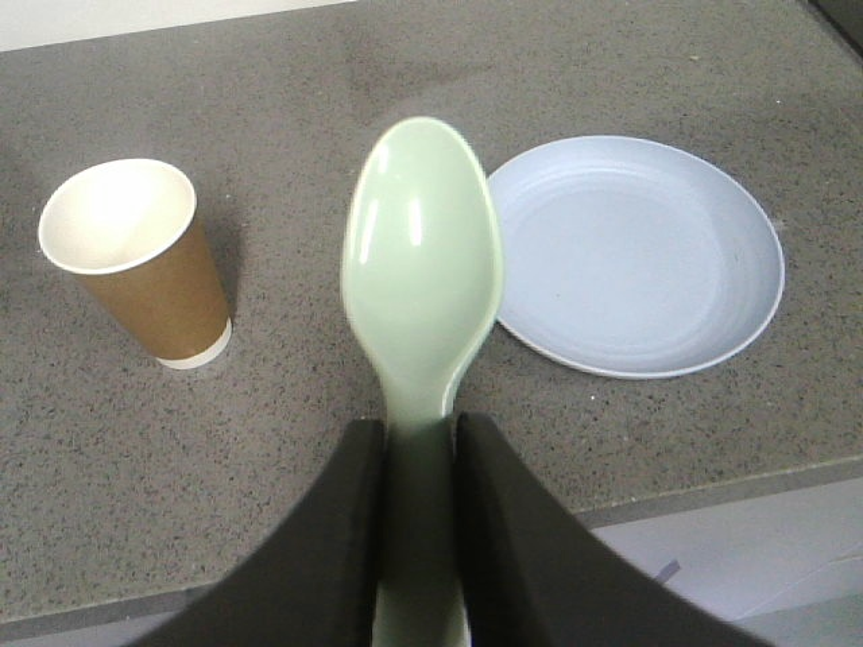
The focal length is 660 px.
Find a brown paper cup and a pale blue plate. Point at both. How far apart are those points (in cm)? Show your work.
Brown paper cup: at (135, 263), depth ≈ 36.1 cm
Pale blue plate: at (637, 258), depth ≈ 49.5 cm
Gap across the image ≈ 31.7 cm
Depth gap = 49.5 - 36.1 = 13.4 cm
Distance = √(gap across the image² + depth gap²) = √(31.7² + 13.4²) = 34.4 cm
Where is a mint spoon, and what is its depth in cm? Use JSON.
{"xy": [421, 263], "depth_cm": 13.2}
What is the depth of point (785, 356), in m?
0.449
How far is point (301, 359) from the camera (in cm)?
46.9
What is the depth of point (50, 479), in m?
0.435
